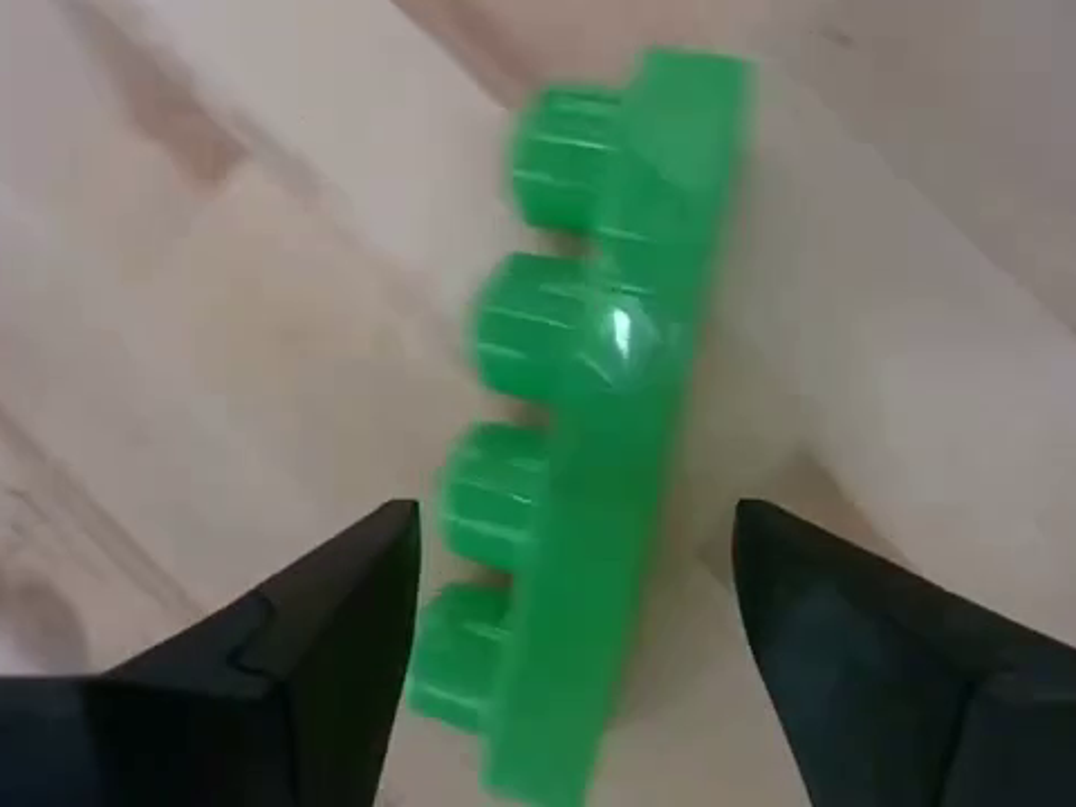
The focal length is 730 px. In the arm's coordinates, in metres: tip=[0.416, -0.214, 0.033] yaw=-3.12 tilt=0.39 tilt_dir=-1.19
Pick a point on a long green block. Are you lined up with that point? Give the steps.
Long green block: at (606, 404)
Where the gripper would land: (586, 533)
Offset right in the image ≈ 0.003 m
Offset up in the image ≈ 0.020 m
Image right, in the arm's axes = (cos(yaw), sin(yaw)) = (cos(-3.12), sin(-3.12)) = (-1.000, -0.022)
Image up, in the arm's axes = (-sin(yaw), cos(yaw)) = (0.022, -1.000)
Move = offset right · image right + offset up · image up = 0.003 · (-1.000, -0.022) + 0.020 · (0.022, -1.000) = (-0.003, -0.020) m
Goal = tip + move = (0.416, -0.214) + (-0.003, -0.020) = (0.413, -0.234) m
Distance to move = √((-0.003)² + (-0.020)²) = 0.02022 m
Lined up (within 0.02 m)? 0.02022 ≥ 0.02, so no
